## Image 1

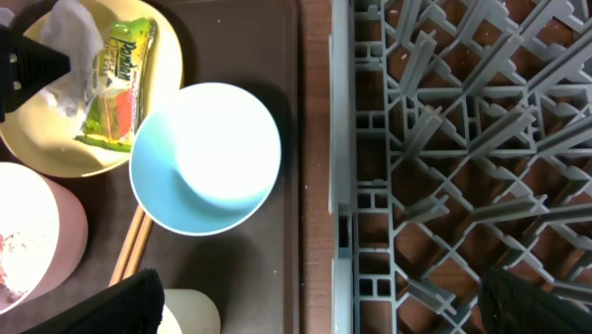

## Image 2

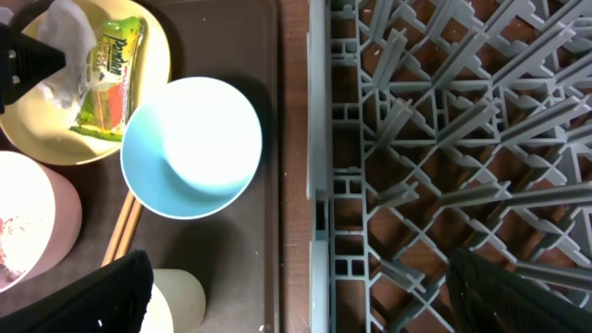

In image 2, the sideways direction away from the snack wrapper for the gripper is right.
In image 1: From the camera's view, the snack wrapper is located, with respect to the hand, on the left.
